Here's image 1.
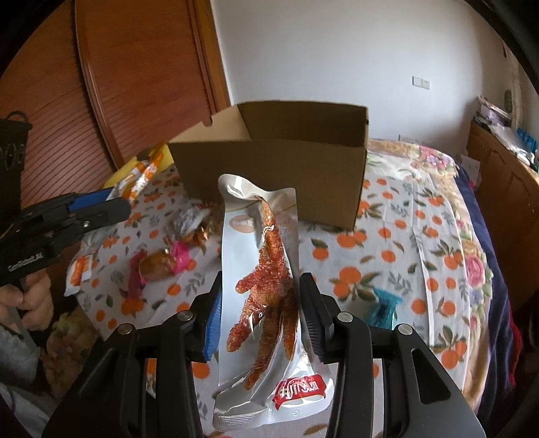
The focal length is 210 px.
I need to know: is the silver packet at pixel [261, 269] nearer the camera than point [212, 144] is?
yes
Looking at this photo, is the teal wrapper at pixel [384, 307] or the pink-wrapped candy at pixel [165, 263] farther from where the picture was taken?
the pink-wrapped candy
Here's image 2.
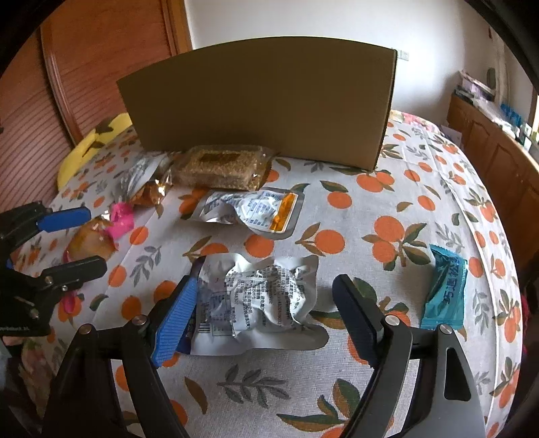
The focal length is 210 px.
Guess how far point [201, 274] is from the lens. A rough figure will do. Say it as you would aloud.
five inches
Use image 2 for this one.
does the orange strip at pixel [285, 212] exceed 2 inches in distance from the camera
yes
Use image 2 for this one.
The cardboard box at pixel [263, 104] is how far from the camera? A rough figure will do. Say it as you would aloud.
six inches
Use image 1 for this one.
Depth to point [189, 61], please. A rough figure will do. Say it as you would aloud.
thirty-three inches
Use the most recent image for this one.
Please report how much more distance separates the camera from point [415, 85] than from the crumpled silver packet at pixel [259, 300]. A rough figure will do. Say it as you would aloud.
forty-two inches
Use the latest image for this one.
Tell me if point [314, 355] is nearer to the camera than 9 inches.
yes
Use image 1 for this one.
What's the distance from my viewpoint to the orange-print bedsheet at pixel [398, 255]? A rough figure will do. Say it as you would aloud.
nine inches
